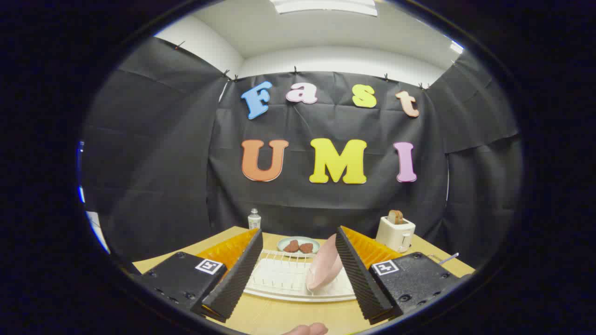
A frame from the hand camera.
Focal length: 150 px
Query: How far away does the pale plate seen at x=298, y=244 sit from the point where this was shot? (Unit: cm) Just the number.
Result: 63.2
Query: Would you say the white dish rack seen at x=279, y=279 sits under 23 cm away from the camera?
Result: no
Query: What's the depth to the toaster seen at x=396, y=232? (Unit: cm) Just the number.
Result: 47.7
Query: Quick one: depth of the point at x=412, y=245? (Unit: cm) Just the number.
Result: 50.9
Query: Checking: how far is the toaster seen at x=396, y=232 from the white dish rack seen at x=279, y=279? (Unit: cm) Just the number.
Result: 48.9
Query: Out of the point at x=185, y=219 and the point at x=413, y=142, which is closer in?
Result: point at x=185, y=219
